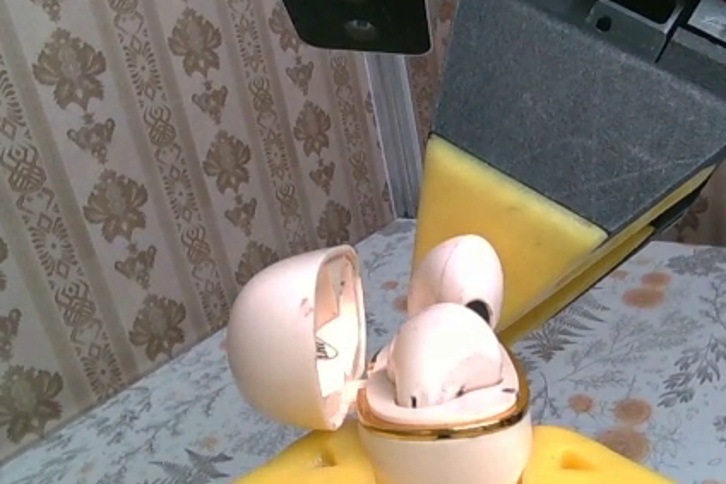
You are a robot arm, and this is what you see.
Prompt: If you removed whichever of the lid @ (x=297, y=336) or the pale egg-shaped capsule @ (x=444, y=349) is further left in the image, which would remain?
Response: The pale egg-shaped capsule

Prompt: To get the lid @ (x=297, y=336) sliding toward the pale egg-shaped capsule @ (x=444, y=349), which side of it do I hit, left or right, camera view?
Response: Left

